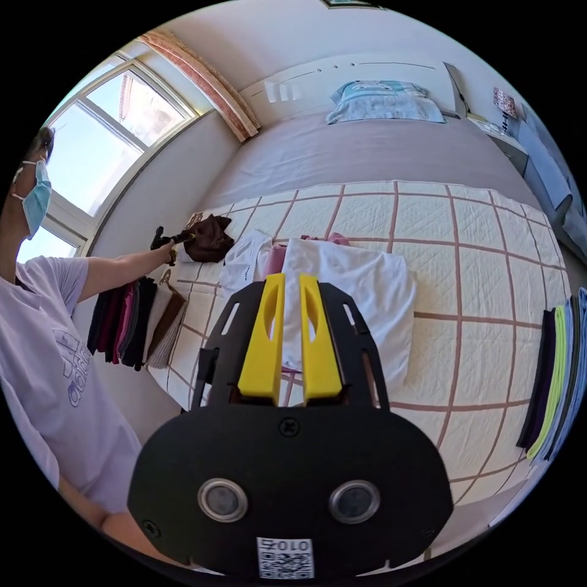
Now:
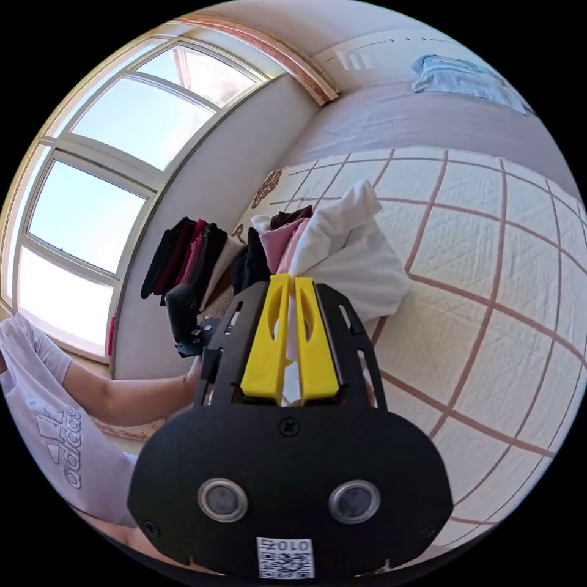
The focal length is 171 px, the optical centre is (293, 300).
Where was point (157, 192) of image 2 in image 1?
[87, 240]
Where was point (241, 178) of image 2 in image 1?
[166, 223]
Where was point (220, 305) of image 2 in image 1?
[160, 353]
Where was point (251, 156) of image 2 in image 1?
[174, 200]
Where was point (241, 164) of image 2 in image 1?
[165, 208]
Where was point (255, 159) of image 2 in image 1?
[178, 202]
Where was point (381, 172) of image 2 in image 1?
[286, 215]
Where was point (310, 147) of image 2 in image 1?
[228, 188]
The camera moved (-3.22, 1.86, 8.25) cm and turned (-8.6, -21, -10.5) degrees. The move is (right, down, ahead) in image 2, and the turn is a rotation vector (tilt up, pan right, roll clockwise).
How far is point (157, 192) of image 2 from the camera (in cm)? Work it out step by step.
Match in image 1: (87, 240)
Lens distortion: too large to triangulate
Depth ≈ 71.4 cm
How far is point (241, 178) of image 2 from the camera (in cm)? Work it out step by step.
Match in image 1: (166, 223)
Lens distortion: too large to triangulate
Depth ≈ 84.9 cm
